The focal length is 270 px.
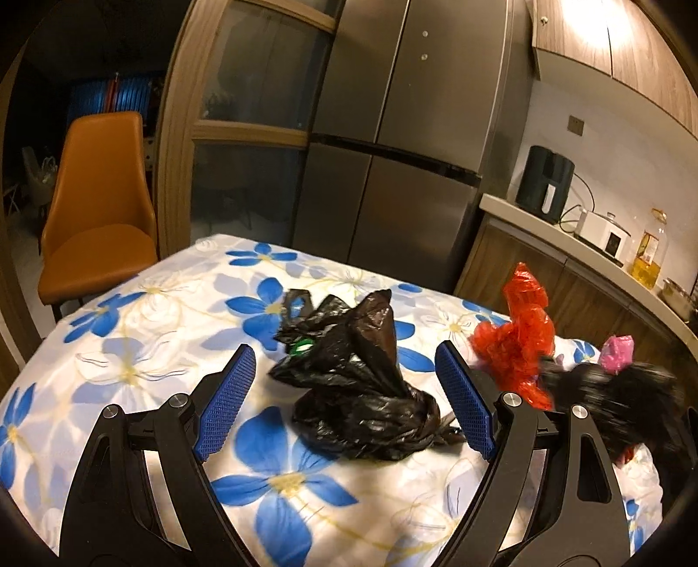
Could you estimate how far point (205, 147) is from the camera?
0.769 metres

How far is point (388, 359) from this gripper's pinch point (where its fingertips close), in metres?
0.025

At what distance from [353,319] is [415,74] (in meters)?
0.862

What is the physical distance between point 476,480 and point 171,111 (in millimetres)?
1053

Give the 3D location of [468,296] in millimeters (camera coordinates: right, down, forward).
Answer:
(429, 67, 866)

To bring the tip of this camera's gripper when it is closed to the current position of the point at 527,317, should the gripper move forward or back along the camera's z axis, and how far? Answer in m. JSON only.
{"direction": "forward", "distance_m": 0.049}

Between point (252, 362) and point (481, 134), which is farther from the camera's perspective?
point (481, 134)

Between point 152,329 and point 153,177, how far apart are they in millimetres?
834

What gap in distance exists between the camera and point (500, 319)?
37.1cm

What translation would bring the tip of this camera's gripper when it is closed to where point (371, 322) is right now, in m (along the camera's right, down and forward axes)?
(0.013, -0.011, 0.008)

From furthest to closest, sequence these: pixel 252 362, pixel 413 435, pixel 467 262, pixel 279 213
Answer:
pixel 279 213, pixel 467 262, pixel 413 435, pixel 252 362

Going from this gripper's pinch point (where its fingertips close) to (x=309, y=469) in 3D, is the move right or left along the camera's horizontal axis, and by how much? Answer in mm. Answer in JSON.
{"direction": "left", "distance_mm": 22}

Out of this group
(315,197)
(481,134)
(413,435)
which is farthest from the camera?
(315,197)

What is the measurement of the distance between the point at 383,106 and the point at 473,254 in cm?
58.5

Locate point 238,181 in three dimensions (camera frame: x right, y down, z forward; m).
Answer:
(-0.432, -0.387, 0.960)

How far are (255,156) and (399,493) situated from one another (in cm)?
111.1

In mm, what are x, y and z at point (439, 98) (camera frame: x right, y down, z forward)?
(276, -534, 624)

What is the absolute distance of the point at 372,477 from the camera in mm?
131

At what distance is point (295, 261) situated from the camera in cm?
37.9

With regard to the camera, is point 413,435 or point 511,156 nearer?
point 413,435

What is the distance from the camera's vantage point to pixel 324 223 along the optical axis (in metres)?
1.056

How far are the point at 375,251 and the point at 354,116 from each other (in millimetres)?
506

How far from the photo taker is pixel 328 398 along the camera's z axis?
0.472 feet

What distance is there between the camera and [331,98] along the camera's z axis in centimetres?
88.1

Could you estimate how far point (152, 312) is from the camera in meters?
0.200

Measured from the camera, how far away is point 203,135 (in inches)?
28.65

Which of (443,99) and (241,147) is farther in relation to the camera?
(241,147)
